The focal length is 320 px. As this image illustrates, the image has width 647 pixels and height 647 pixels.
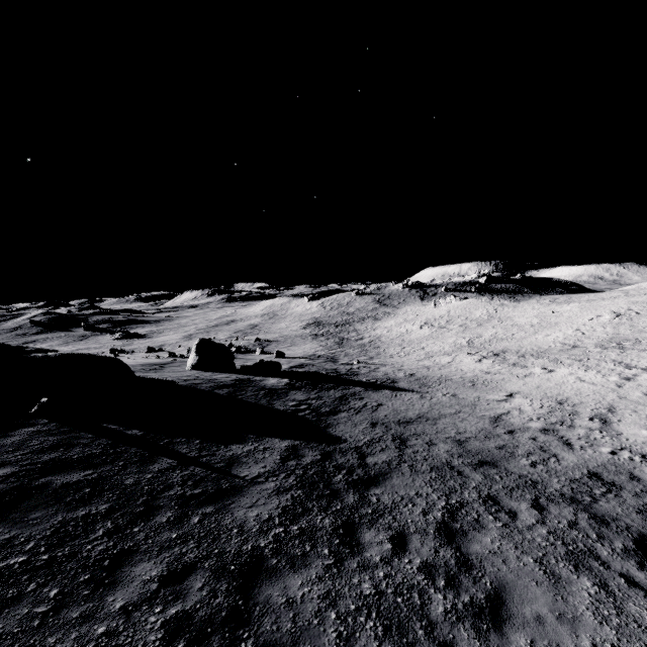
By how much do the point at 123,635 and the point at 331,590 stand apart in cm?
292

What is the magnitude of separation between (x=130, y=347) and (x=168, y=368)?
61.8 metres

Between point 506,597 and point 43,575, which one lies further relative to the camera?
point 506,597

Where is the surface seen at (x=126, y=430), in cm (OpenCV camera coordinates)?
(-647, 351, 1064)

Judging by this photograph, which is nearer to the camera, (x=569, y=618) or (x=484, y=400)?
(x=569, y=618)

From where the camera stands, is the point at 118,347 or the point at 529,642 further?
the point at 118,347

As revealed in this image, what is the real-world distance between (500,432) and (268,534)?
1104cm

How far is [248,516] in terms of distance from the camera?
6965mm

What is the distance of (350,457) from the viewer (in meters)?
10.5

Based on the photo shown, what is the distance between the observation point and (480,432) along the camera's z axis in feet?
44.2

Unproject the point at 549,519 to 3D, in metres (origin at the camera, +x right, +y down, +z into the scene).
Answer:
(5.35, 4.63, 7.66)

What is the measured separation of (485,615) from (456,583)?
2.03ft

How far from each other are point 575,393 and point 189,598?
2108cm

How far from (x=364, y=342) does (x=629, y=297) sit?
126ft

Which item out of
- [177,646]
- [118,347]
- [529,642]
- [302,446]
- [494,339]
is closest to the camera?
[177,646]

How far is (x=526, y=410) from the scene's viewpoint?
1616cm

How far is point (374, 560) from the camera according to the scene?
6016 millimetres

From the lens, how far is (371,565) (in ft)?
19.3

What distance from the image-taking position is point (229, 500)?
24.5 ft

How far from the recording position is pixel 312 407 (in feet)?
51.5

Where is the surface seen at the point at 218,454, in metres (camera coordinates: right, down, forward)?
(-3.15, 3.95, 9.75)

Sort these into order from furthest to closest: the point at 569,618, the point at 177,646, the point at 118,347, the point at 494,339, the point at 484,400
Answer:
the point at 118,347
the point at 494,339
the point at 484,400
the point at 569,618
the point at 177,646

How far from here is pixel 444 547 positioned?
6539mm
